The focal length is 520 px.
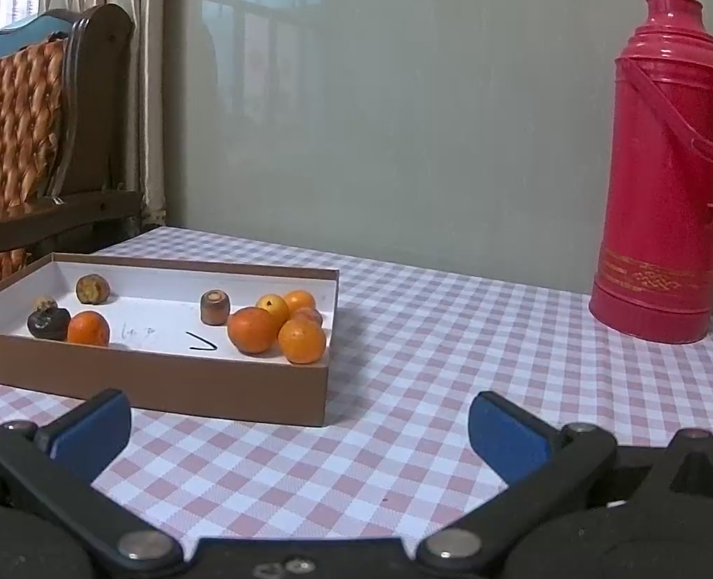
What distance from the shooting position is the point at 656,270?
486 mm

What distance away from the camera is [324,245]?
0.813 meters

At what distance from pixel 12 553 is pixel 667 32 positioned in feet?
2.006

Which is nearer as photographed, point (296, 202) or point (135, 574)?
point (135, 574)

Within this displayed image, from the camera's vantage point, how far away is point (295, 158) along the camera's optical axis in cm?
79.3

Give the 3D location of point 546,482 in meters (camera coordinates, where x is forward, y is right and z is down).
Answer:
(0.074, 0.030, 0.030)

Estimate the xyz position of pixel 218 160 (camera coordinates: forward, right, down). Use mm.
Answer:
(852, -233, -219)

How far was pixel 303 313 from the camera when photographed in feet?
1.542

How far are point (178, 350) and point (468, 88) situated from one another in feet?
1.632

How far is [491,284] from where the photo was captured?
655 millimetres

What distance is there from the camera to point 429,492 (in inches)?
11.43

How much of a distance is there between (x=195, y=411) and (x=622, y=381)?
354 mm

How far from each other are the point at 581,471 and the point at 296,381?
272 mm

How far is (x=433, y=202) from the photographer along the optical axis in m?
0.724

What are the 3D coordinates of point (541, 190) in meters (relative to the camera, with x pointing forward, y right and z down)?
(0.658, 0.247, -0.128)

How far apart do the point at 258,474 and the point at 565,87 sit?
583mm

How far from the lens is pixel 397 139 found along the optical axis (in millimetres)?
720

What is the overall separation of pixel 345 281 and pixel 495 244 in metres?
0.219

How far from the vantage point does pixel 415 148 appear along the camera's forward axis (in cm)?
71.3

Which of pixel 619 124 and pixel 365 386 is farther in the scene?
pixel 619 124

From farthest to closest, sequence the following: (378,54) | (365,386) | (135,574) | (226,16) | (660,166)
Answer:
(226,16) → (378,54) → (660,166) → (365,386) → (135,574)

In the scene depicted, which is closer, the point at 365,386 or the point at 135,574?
the point at 135,574

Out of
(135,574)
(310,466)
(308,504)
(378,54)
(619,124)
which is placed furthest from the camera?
(378,54)
